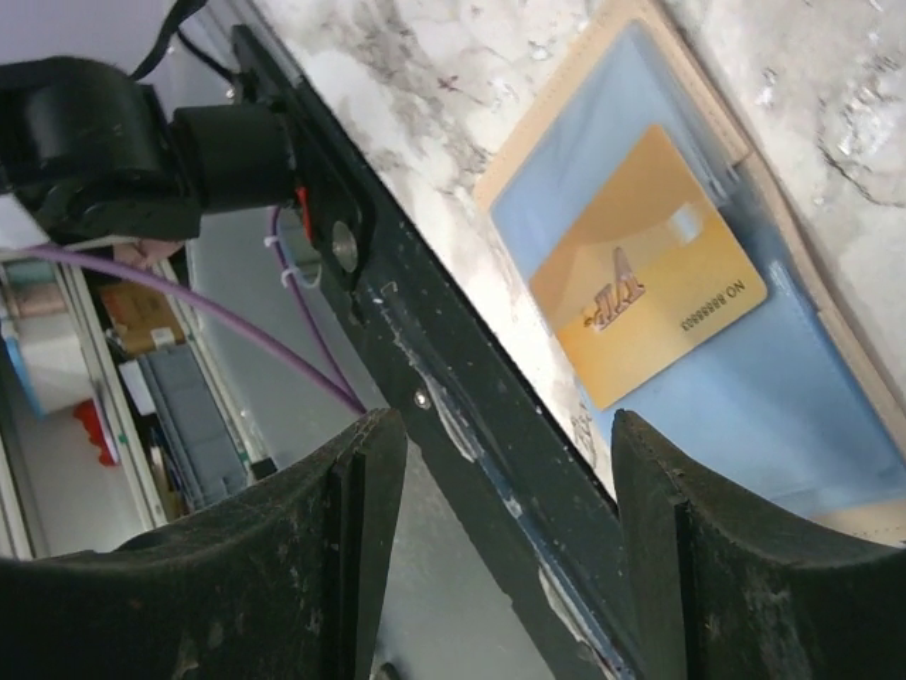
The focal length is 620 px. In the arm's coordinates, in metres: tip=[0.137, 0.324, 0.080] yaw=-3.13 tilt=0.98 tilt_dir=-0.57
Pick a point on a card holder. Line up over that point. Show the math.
Card holder: at (772, 403)
Going straight down, the gripper lands at: (661, 358)
Error right in the picture ≈ 0.031 m
Error up in the picture ≈ -0.004 m
Picture right, in the arm's axes = (cos(yaw), sin(yaw)) = (cos(-3.13), sin(-3.13)) = (-1.000, -0.012)
Picture up, in the arm's axes = (-sin(yaw), cos(yaw)) = (0.012, -1.000)
Move = error right × picture right + error up × picture up = 0.031 × (-1.000, -0.012) + (-0.004) × (0.012, -1.000) = (-0.031, 0.004) m
Goal = tip + move = (0.137, 0.324) + (-0.031, 0.004) = (0.106, 0.328) m
Length of the move = √((-0.031)² + 0.004²) = 0.031 m
Lined up already (within 0.02 m)? 0.031 ≥ 0.02, so no
